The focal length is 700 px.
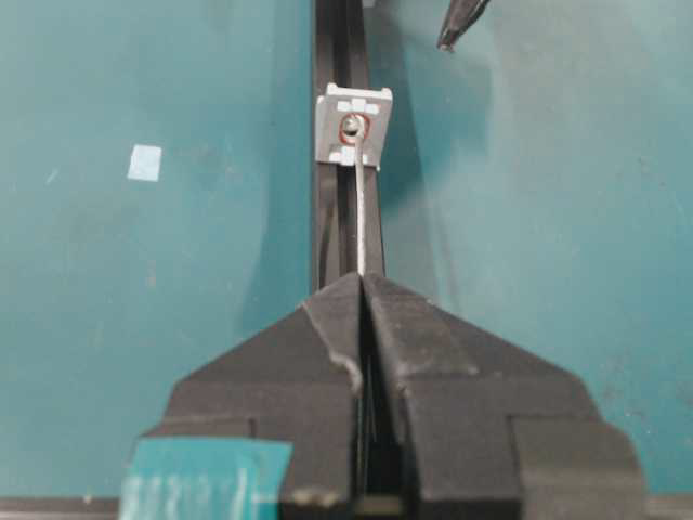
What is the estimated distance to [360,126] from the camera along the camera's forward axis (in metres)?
0.209

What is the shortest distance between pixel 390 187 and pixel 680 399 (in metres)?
0.125

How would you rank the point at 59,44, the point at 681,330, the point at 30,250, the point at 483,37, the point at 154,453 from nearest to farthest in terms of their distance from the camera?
the point at 154,453 < the point at 30,250 < the point at 681,330 < the point at 59,44 < the point at 483,37

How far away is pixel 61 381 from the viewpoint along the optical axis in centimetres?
20.2

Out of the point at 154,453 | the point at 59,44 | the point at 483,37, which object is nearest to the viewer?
the point at 154,453

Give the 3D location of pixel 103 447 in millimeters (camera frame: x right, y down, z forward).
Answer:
(-65, 49, 192)

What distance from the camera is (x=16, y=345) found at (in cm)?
20.8

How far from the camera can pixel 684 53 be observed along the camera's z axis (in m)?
0.367

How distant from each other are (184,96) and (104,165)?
4.9cm

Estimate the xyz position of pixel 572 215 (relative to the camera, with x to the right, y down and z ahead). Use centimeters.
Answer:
(9.1, -2.2, 27.8)

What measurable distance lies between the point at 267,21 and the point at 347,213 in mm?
156

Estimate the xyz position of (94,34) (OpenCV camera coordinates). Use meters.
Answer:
(-0.107, -0.102, 0.303)

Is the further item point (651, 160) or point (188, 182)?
point (651, 160)

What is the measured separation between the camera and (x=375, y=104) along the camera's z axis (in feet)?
0.666

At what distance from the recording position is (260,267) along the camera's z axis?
239 millimetres

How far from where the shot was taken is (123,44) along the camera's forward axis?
301mm

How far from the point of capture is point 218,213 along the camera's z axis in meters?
0.250

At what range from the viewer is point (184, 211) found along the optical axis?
249 mm

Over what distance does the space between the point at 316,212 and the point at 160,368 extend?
66 millimetres

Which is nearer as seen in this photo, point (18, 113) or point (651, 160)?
point (18, 113)

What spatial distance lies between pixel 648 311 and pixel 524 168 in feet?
0.252

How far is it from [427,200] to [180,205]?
3.64 inches

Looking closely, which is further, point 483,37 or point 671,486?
point 483,37
